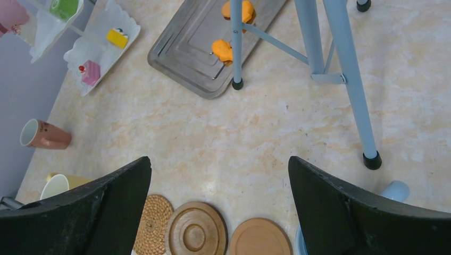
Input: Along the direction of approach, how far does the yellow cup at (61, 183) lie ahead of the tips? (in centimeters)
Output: about 11.2 centimeters
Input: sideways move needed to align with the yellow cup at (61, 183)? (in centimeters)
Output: left by 29.3 centimeters
